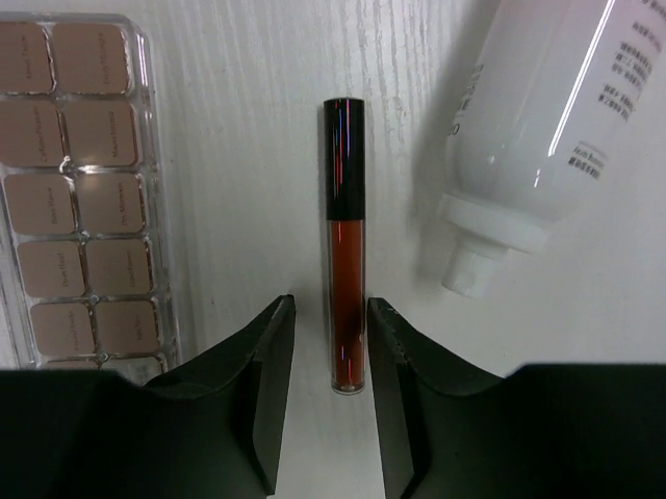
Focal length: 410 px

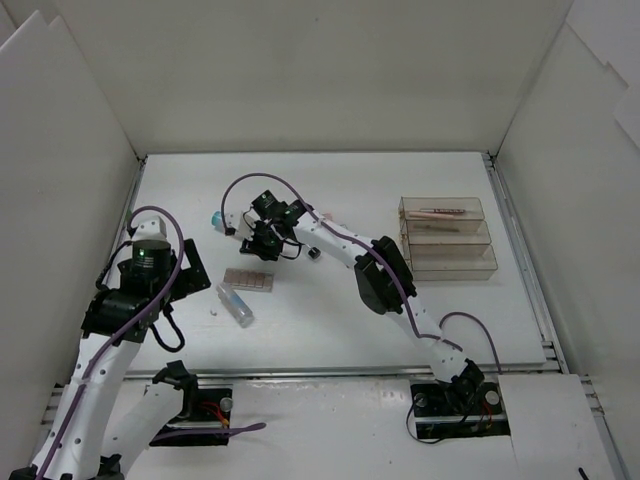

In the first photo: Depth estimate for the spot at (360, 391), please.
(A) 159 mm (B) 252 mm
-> (A)
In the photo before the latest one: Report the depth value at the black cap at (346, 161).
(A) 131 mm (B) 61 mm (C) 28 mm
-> (A)
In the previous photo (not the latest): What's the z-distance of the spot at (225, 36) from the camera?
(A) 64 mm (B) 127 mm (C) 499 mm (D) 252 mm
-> (B)
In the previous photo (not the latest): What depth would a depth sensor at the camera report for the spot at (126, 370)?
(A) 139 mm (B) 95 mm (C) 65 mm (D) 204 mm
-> (A)
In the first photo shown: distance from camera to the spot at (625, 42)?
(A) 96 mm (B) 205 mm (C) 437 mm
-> (A)
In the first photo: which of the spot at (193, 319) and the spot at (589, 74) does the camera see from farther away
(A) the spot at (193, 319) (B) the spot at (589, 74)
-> (A)
